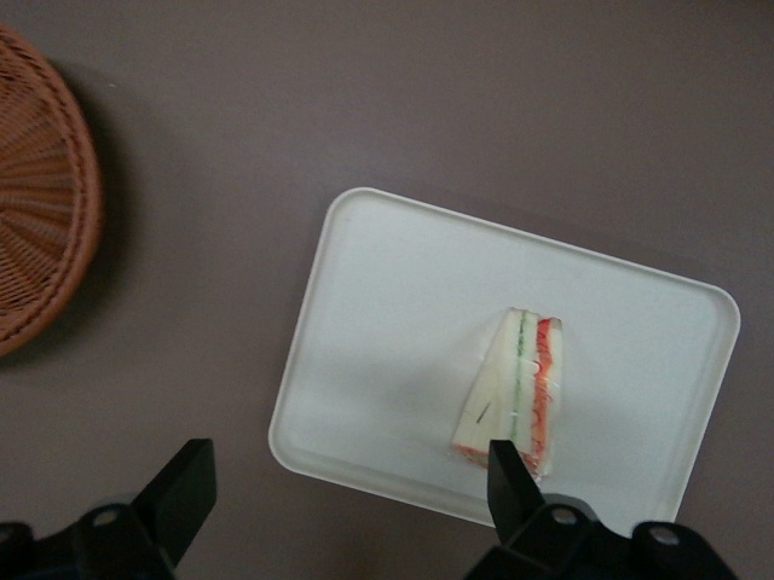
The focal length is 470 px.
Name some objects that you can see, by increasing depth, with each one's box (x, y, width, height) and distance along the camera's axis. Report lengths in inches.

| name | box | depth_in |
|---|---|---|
| wrapped sandwich | [452, 308, 110, 170] | 15.0 |
| brown wicker basket | [0, 24, 102, 331] | 16.0 |
| white rectangular tray | [270, 188, 470, 346] | 16.6 |

